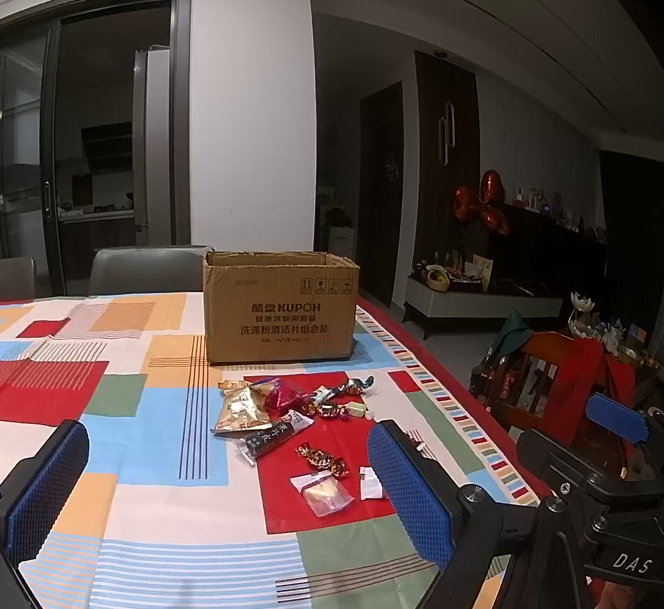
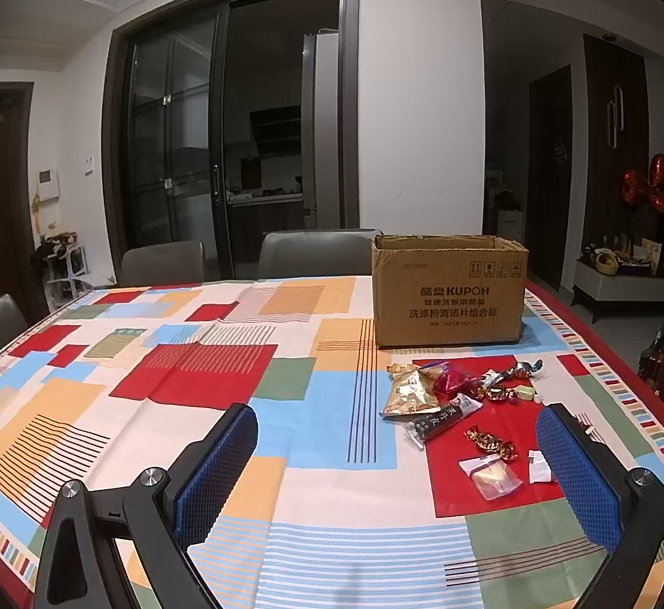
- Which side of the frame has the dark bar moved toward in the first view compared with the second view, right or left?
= left
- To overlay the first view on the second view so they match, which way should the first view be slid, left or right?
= right
